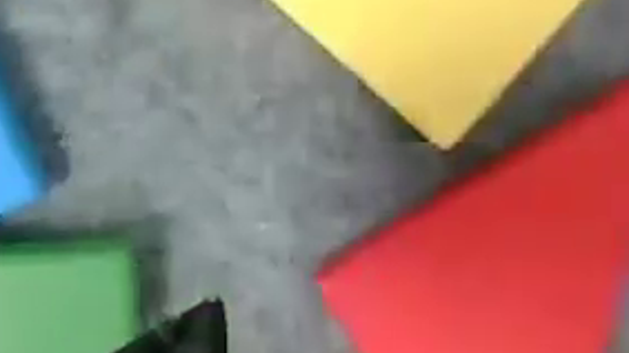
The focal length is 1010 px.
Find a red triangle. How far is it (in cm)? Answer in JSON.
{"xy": [481, 305], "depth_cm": 16.3}
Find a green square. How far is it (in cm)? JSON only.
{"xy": [16, 320], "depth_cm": 16.1}
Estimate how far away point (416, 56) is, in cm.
15.4
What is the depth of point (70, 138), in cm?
16.5
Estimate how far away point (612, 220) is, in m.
0.160
